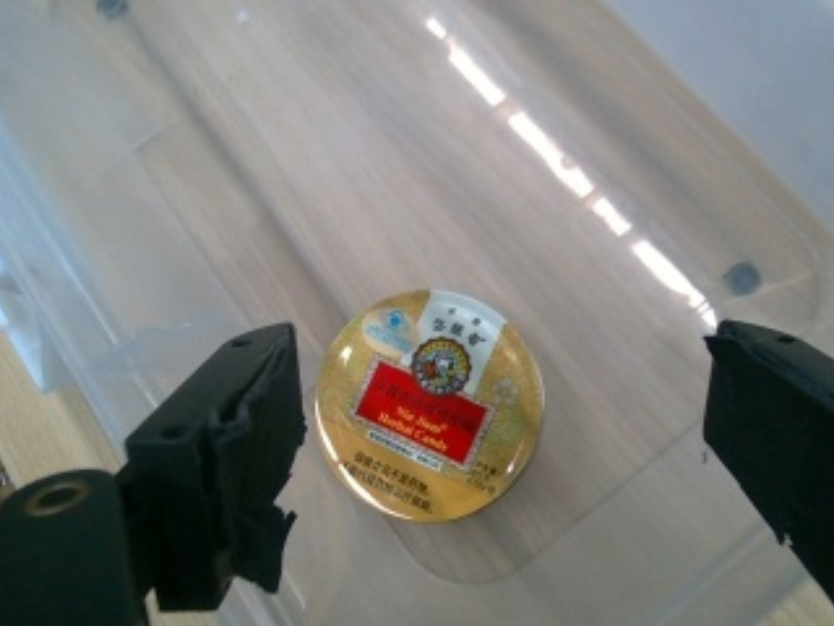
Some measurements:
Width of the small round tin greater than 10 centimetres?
no
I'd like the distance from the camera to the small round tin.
17.1 centimetres
